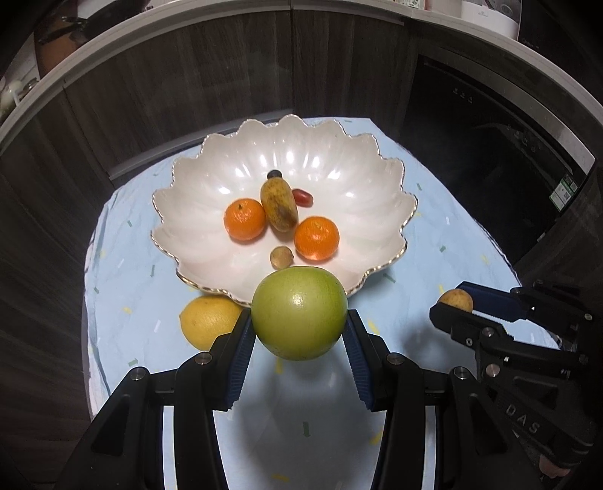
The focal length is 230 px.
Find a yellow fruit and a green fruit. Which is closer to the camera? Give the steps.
Yellow fruit: at (457, 298), depth ≈ 12.3 cm
Green fruit: at (300, 305), depth ≈ 9.3 cm
Compare the depths: 9.3 < 12.3
Answer: green fruit
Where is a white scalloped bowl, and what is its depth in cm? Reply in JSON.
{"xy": [354, 186], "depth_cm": 28.9}
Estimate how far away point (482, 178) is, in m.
0.479
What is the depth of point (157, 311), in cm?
21.4
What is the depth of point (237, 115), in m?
0.527
